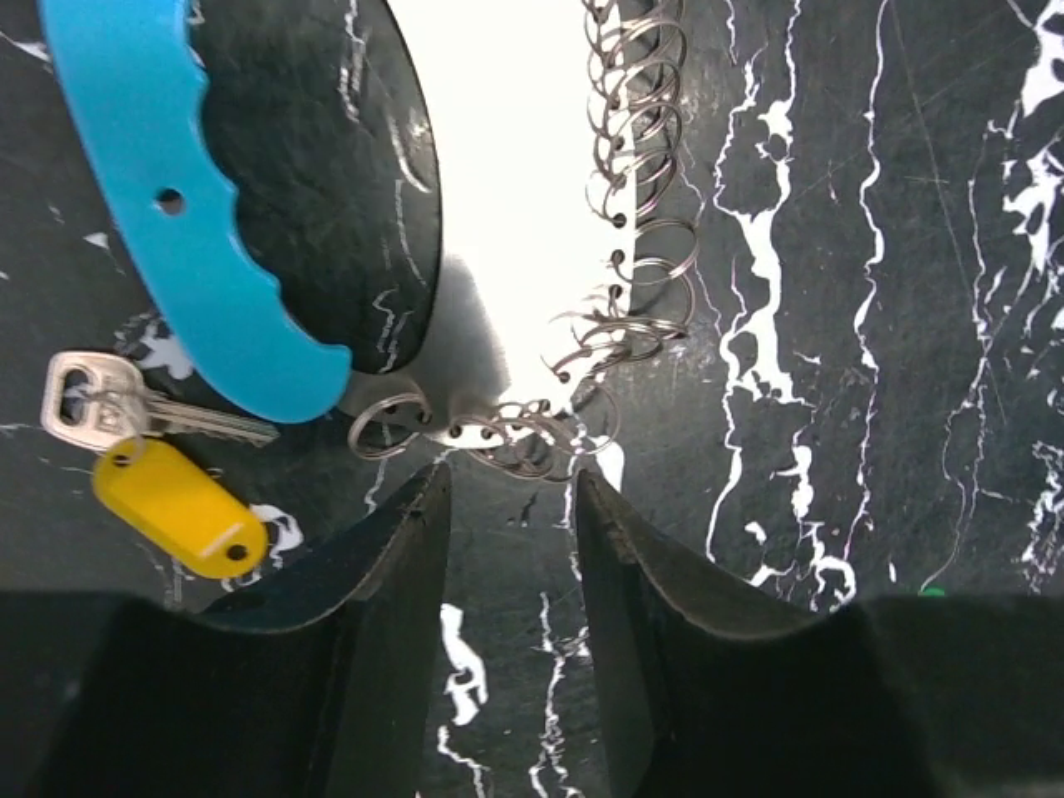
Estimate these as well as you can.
### Once the photo is flipped left to right, which side of the frame holds the metal key near 120,408, left or right?
Right

### Because of the yellow key near 145,481, which side of the frame is the risky lane, left or right?
Left

